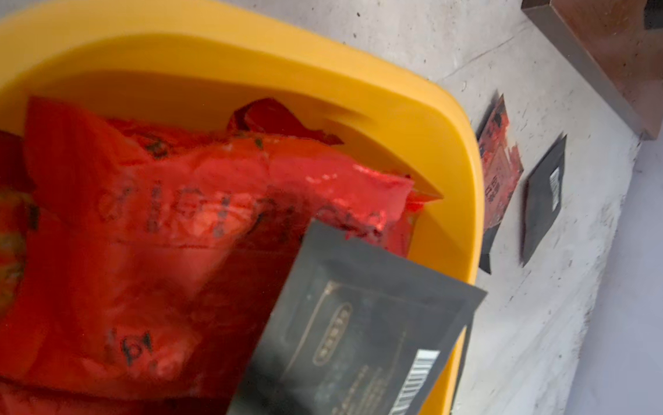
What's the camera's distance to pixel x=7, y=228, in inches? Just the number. 2.8
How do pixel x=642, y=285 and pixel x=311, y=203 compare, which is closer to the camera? pixel x=311, y=203
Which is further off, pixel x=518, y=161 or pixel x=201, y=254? pixel x=518, y=161
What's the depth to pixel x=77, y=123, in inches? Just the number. 2.5
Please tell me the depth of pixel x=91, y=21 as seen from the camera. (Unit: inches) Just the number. 1.9
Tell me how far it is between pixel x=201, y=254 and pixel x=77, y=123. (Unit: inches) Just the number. 1.2
